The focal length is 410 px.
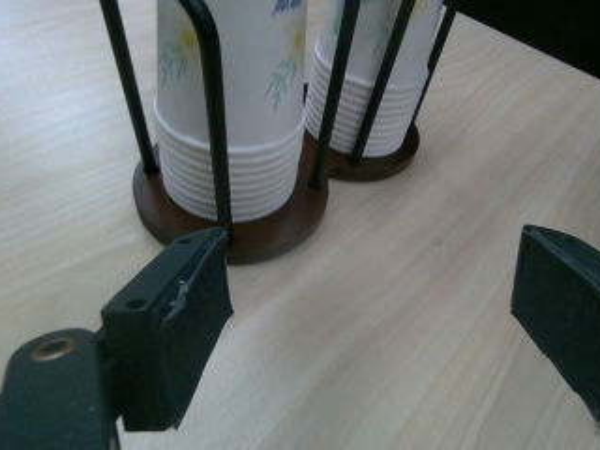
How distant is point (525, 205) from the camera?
10.93 inches

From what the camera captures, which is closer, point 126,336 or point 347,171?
point 126,336

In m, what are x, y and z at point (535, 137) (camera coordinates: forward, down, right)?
(0.343, -0.077, 0.208)

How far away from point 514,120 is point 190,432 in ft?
1.170

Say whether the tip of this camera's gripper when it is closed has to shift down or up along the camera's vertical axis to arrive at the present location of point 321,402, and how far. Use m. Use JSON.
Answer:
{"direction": "down", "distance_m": 0.067}

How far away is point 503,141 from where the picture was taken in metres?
0.331

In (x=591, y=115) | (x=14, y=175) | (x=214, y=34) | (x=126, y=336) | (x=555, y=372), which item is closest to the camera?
(x=126, y=336)

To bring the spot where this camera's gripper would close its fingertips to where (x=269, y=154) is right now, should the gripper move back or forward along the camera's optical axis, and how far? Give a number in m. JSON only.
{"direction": "forward", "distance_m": 0.076}

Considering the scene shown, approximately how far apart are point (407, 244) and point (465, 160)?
111 millimetres

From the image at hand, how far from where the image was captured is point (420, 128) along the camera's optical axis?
323mm

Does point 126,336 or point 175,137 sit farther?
point 175,137

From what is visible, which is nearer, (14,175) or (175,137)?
(175,137)

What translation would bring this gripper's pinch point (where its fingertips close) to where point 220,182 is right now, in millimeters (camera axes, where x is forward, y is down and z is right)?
(59, -25, -51)

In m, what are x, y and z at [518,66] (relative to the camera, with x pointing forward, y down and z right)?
(0.448, -0.183, 0.252)

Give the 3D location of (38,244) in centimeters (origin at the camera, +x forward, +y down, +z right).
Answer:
(20.3, 0.9, -12.4)

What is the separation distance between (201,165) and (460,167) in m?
0.196

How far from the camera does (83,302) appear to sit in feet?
0.610

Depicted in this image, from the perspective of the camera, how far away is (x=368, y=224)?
24.3 cm

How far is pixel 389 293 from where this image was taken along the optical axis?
0.691ft

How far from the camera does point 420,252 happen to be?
0.766 feet

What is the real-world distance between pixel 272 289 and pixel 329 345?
0.039m

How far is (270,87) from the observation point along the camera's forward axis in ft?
0.543

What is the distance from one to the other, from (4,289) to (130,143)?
0.363ft

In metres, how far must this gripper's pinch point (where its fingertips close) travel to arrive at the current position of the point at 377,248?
0.121

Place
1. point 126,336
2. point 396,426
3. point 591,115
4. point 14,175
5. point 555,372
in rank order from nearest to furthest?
point 126,336, point 396,426, point 555,372, point 14,175, point 591,115

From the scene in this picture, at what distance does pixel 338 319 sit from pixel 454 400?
63 mm

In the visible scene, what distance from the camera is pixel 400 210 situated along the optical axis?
10.01 inches
